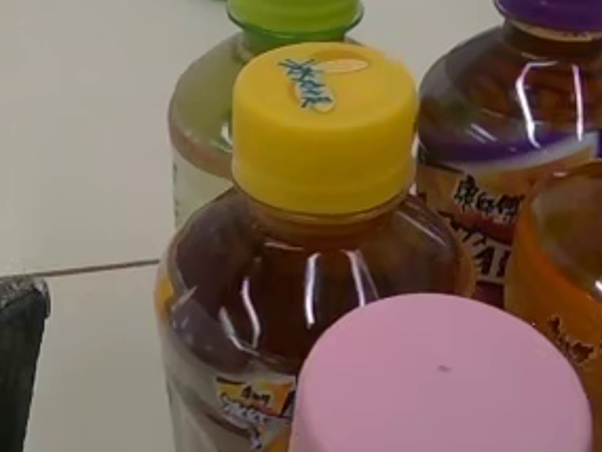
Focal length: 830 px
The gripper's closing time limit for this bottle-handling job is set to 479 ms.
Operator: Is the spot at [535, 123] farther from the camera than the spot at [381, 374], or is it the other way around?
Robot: The spot at [535, 123].
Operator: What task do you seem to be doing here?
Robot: Picking or sorting bottled drinks
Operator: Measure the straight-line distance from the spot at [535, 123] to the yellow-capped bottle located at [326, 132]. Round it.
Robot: 9cm.
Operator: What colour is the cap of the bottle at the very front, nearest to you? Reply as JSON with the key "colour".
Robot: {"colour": "pink"}
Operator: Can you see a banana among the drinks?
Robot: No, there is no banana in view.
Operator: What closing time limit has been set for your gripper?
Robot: The gripper's closing time limit is 479 ms.
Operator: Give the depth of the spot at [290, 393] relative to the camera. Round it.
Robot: 14cm.
